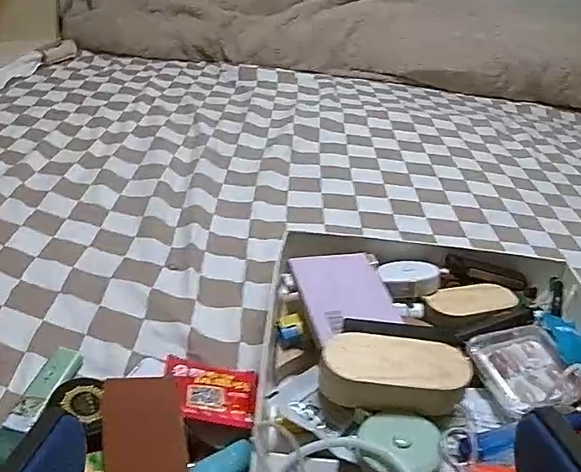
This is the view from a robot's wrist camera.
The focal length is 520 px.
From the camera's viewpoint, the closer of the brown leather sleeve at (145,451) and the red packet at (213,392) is the brown leather sleeve.
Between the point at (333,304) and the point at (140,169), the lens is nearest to the point at (333,304).
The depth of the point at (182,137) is seventy-one centimetres.
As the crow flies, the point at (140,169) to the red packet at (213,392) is thirty-seven centimetres.
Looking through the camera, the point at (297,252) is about forty-three centimetres away.
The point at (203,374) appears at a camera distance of thirty-four centimetres.
